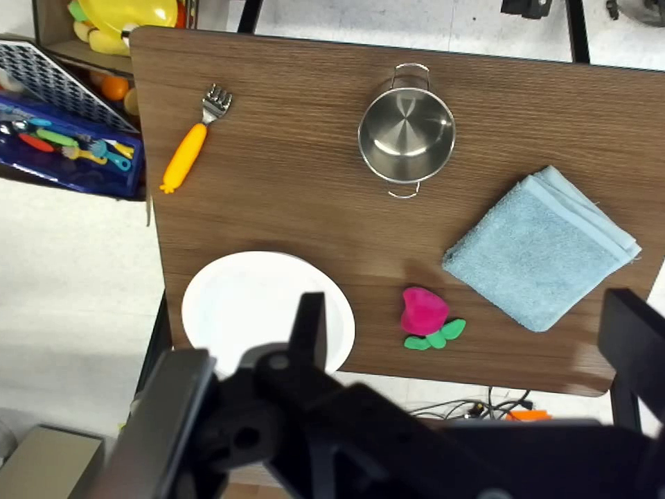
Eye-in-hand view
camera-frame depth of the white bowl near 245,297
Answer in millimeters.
661
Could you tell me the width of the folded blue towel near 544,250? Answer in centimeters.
16.6
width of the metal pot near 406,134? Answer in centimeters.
10.0
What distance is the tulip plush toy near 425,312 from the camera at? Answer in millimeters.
649
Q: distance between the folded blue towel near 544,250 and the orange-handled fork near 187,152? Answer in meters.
0.417
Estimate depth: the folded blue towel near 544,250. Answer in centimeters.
57.8
